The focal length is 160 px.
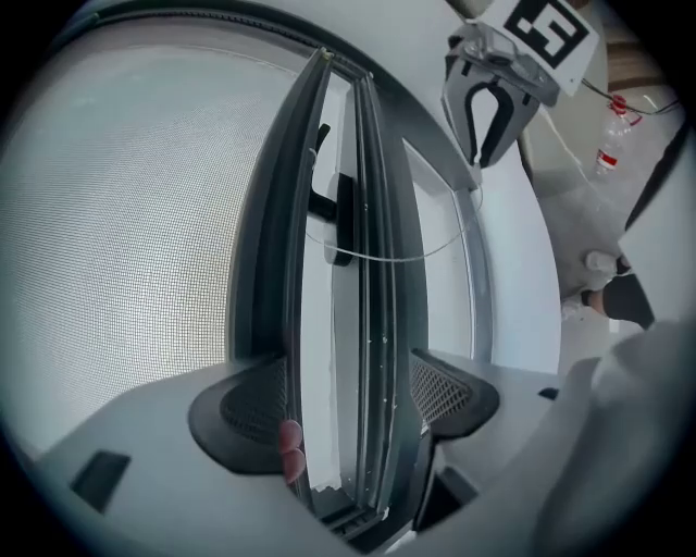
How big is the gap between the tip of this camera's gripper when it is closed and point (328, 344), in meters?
0.087

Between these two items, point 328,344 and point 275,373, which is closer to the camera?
point 275,373

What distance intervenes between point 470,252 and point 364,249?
2.285 ft

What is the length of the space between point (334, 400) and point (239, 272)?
18.0 centimetres

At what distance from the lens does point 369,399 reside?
135mm

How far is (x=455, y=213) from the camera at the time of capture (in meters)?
0.695

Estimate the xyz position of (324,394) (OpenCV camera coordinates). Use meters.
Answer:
(-0.030, 0.145, 0.175)

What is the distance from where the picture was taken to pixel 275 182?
0.307 ft

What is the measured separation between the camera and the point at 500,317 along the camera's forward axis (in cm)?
52.1

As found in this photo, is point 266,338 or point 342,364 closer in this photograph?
point 266,338

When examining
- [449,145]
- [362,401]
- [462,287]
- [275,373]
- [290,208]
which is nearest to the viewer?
[275,373]

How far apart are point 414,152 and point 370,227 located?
21.86 inches

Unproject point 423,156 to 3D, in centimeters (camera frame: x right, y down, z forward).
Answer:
(27.9, -45.2, 50.3)

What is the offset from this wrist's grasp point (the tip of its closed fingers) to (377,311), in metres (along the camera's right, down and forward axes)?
(0.019, -0.020, 0.041)

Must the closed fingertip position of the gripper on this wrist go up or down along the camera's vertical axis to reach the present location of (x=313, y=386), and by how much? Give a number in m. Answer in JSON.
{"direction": "down", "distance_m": 0.081}

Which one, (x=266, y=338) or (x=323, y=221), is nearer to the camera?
(x=266, y=338)

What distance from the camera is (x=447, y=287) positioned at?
54.1 centimetres

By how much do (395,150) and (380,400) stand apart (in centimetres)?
32.1

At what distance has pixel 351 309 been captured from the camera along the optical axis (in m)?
0.165

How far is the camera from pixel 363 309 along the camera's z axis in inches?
6.05

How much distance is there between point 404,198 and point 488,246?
0.682 m

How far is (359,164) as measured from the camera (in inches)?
7.39

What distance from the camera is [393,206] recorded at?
167 millimetres

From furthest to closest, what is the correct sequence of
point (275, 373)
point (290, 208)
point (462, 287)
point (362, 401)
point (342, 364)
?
point (462, 287), point (342, 364), point (362, 401), point (290, 208), point (275, 373)

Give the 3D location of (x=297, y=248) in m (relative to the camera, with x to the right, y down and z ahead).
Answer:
(-0.031, -0.017, 0.096)

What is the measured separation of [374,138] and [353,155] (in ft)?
0.135

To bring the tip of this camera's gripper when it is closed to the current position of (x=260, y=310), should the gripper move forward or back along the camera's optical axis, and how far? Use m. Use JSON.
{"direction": "back", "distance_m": 0.029}
